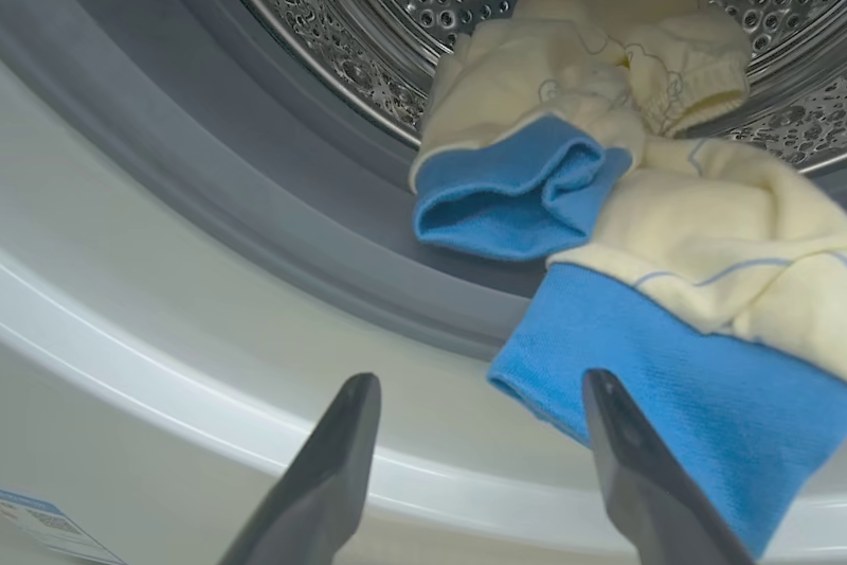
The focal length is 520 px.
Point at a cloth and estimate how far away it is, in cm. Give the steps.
Position in the image: (751, 415)
Endpoints: (534, 298), (809, 475)
Apparent size = √((809 − 534)² + (475 − 298)²) = 327 px
Real size ≈ 7.8 cm
Depth = focal length × real size / apparent size = 520 × 7.8 / 327 = 12.4 cm
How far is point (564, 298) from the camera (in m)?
0.145
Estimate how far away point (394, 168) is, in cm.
20.0
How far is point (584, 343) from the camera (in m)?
0.141
